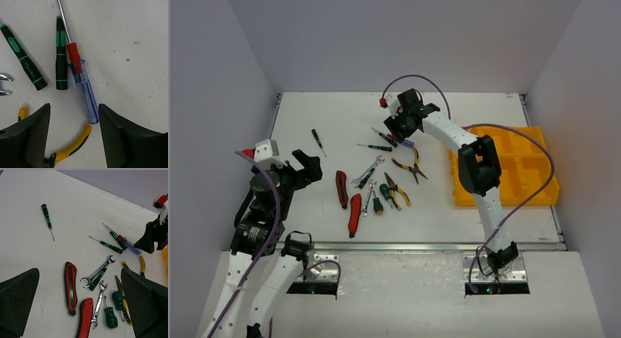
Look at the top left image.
Q: Estimate the real-world distance between point (76, 61) and the red collar at (73, 52). Use m. Answer in JSON.
A: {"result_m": 0.012}
Q: Estimate the real-world distance between point (36, 36) and point (166, 36). Use m. Answer in JSON.
A: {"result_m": 0.187}
Q: Estimate the real-world distance between point (113, 102) and point (17, 162). Use m. Answer in JSON.
A: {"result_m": 0.173}
